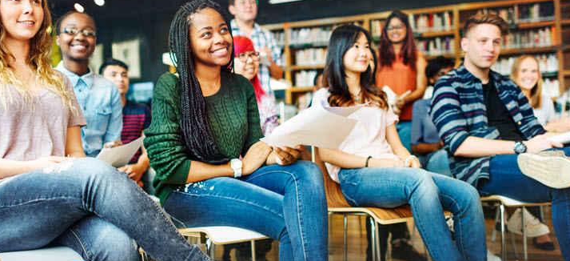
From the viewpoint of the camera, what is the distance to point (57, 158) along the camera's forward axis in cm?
122

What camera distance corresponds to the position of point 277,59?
4.05m

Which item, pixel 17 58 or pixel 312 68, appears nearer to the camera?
pixel 17 58

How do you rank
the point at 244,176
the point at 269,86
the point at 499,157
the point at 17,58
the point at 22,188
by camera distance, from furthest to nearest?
the point at 269,86 > the point at 499,157 > the point at 244,176 > the point at 17,58 > the point at 22,188

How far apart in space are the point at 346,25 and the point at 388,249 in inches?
56.0

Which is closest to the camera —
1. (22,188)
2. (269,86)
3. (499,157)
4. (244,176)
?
(22,188)

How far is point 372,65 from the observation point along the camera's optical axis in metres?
2.38

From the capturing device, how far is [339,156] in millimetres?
1952

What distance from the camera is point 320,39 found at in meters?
7.14

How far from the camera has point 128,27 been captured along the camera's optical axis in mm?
8457

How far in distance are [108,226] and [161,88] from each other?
1.87 ft

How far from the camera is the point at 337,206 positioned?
1.90 meters

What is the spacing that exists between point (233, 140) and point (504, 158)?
3.58 ft

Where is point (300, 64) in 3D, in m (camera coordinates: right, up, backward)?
(0.22, 0.98, -7.24)

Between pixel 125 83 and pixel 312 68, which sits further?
pixel 312 68

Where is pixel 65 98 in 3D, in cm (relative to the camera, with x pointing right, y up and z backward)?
(-66, 10, -142)

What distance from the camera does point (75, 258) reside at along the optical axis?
1170mm

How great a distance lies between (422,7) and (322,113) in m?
7.10

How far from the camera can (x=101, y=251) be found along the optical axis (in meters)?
1.13

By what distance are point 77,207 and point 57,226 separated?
0.26 ft

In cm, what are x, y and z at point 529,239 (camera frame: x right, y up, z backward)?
(156, -70, -317)

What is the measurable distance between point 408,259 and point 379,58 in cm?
169

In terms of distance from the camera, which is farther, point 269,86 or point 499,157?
point 269,86
